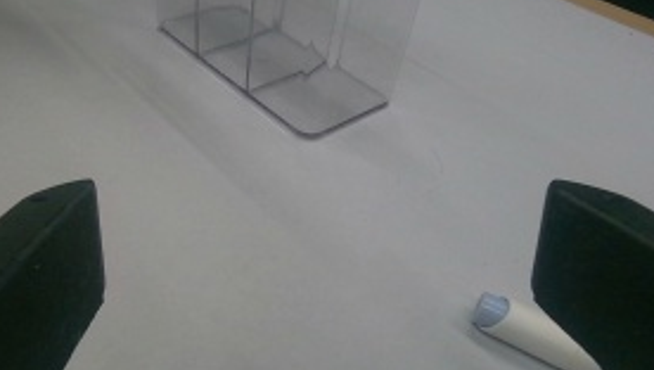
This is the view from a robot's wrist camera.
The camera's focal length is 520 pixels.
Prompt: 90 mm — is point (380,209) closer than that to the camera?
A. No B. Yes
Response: A. No

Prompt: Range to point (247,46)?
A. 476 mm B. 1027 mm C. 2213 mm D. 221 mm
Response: D. 221 mm

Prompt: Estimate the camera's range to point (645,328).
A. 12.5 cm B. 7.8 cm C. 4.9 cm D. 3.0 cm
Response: B. 7.8 cm

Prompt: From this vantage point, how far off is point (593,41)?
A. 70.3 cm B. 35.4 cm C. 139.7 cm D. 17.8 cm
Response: B. 35.4 cm

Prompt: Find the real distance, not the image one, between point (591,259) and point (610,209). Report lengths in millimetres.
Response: 8 mm

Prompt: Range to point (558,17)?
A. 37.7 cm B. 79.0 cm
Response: A. 37.7 cm

